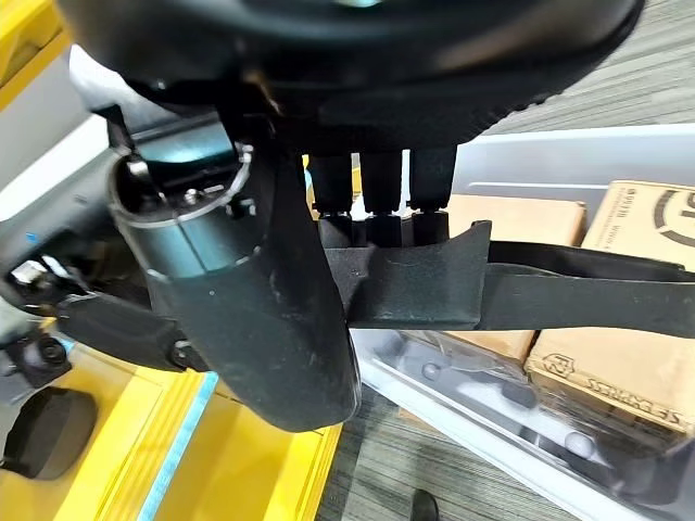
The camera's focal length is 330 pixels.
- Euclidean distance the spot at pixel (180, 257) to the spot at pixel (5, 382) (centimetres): 25
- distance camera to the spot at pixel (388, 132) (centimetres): 8
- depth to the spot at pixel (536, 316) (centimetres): 10
